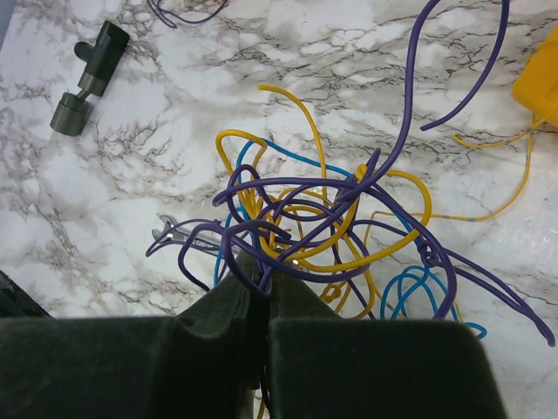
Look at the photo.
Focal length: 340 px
<question>How far back from the lens is the surface at <4, 187>, in mm? No need to be exact. Digits only.</question>
<answer>450</answer>
<question>Between the surface at <513, 277> and the surface at <354, 291>, which is at greater depth?</question>
<answer>surface at <354, 291></answer>
<question>What is the distance between the camera and the surface at <310, 119>, in mm? No need to be exact. Digits only.</question>
<answer>250</answer>
<question>How far is the surface at <169, 285> from the surface at <44, 118>, in mm? No need to be exact. Digits only.</question>
<answer>307</answer>
<question>Which one is deeper in the image, the surface at <500, 309> or the surface at <169, 285>?</question>
<answer>surface at <169, 285></answer>
